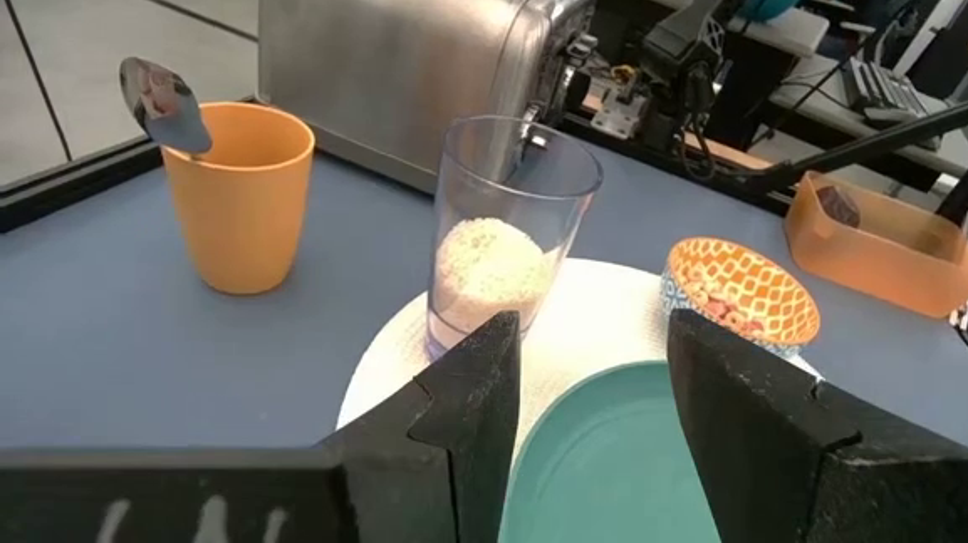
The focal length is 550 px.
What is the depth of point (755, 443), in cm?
7.1
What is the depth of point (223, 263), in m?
0.33
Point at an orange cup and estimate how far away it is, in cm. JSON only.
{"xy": [244, 191], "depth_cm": 29.4}
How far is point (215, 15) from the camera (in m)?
3.08
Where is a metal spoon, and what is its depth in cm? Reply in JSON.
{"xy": [161, 99], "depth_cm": 24.2}
